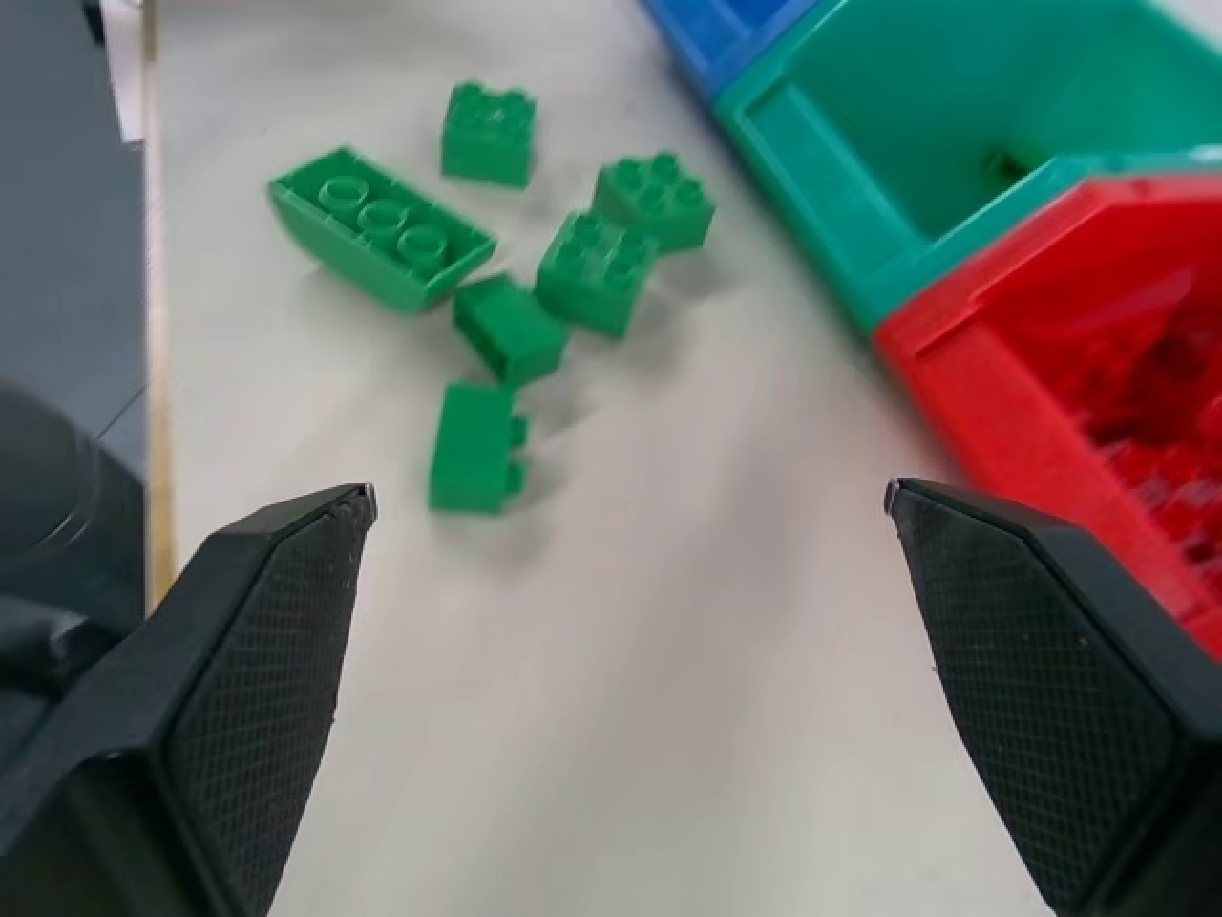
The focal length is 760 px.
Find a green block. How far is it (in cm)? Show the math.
Position in the image: (371, 228)
Edge pixels: (286, 176), (458, 282)
Span in the image = sqrt((458 - 286)^2 + (282 - 176)^2) = 202 px
Real span ≈ 6.0 cm
Distance from the camera = focal length * real span / span in the image = 760 * 6.0 / 202 = 22.6 cm
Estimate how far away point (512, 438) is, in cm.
19.4
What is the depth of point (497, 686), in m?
0.167
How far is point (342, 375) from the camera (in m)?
0.209
